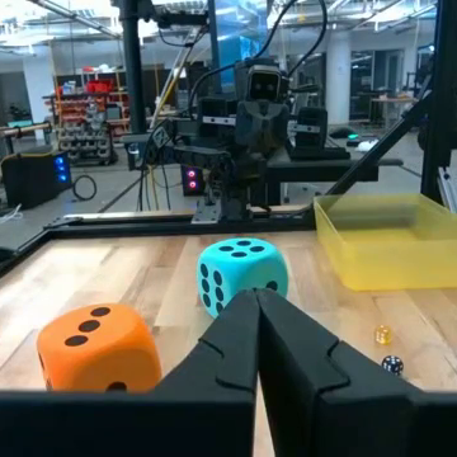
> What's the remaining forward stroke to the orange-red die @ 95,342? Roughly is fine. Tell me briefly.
Approximately 164 mm.
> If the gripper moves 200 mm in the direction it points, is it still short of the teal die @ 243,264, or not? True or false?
True.
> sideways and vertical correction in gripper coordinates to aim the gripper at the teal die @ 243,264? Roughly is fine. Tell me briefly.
It's 14 mm right and 126 mm down.
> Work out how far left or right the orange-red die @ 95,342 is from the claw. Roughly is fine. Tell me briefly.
Close to 103 mm left.
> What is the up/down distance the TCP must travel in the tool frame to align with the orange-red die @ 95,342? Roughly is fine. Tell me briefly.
I'd say 126 mm down.
